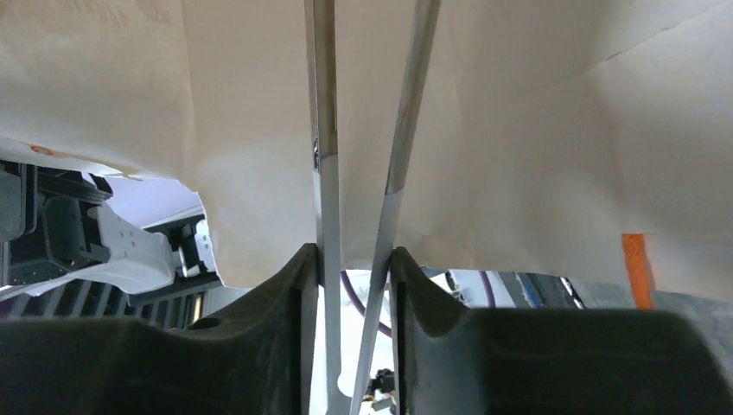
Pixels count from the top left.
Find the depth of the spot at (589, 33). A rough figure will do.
Approximately 12 cm
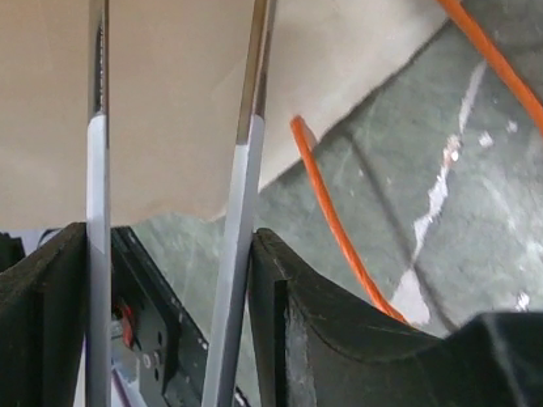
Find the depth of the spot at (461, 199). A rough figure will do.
Approximately 18 cm
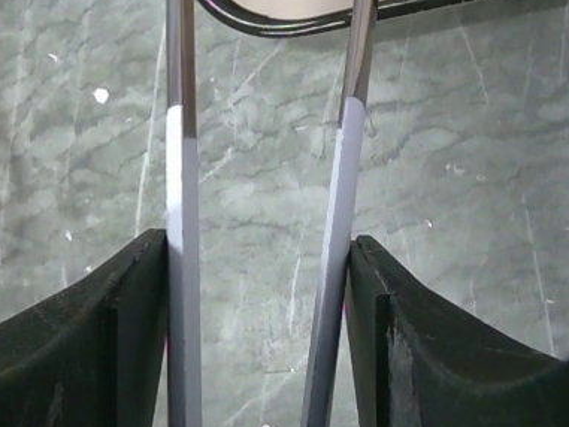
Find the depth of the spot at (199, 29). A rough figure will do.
Approximately 25 cm
